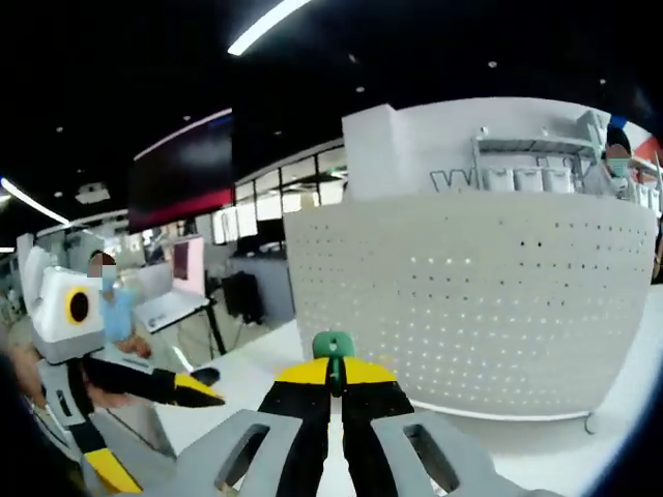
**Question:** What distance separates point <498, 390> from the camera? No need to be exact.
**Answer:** 0.2 m

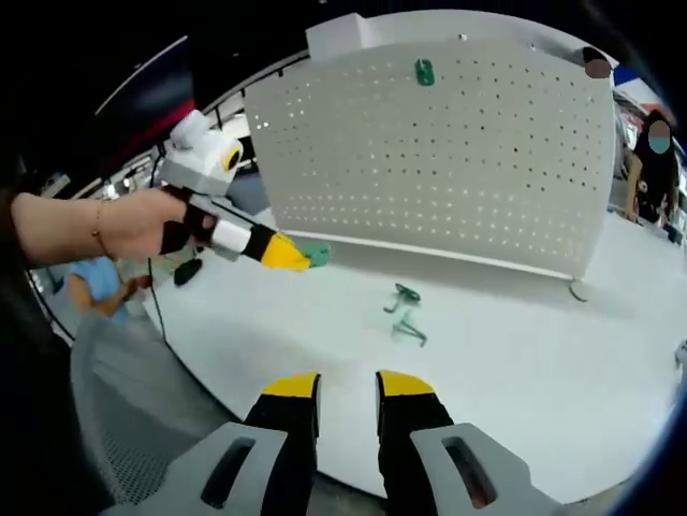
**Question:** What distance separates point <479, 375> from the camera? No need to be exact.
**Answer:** 0.2 m

